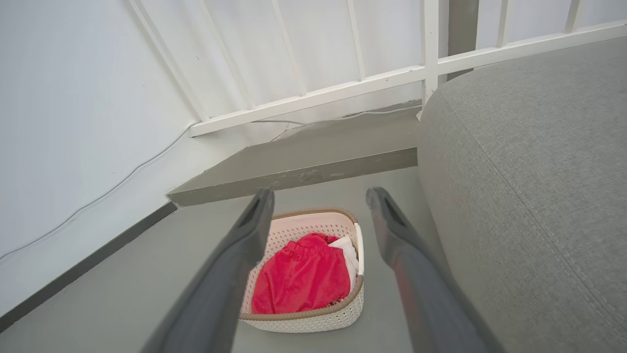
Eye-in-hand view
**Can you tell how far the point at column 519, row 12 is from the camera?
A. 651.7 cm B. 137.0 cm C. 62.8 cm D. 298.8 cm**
C.

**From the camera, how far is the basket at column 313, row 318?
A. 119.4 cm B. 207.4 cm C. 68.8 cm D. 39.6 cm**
D.

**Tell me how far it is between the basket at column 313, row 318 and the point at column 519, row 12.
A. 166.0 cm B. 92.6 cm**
B.

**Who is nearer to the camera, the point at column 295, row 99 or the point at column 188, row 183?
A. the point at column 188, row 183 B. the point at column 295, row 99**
B.

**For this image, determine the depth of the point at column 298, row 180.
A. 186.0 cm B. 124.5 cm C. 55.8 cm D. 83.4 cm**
D.

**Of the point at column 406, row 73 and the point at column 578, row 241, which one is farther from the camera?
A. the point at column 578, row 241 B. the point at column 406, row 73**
B.

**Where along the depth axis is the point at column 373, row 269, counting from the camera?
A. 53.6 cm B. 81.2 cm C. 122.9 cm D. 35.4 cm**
A.

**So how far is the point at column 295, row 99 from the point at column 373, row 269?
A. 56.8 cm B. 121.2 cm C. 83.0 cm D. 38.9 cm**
A.

